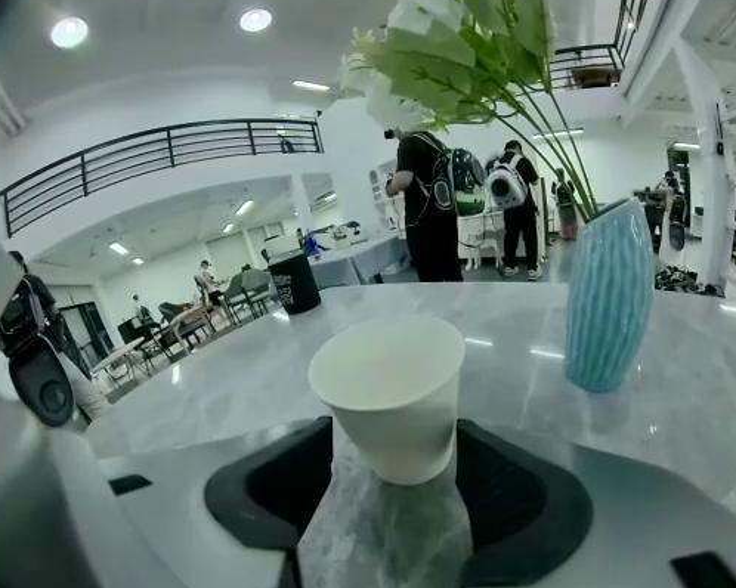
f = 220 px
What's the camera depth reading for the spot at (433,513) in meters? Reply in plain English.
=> I'd say 0.08 meters.
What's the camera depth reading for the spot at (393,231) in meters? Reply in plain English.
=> I'd say 3.58 meters.
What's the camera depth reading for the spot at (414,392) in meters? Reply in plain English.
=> I'd say 0.08 meters.
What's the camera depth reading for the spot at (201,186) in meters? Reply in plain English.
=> I'd say 3.09 meters.
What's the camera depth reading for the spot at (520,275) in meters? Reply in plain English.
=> I'd say 2.25 meters.
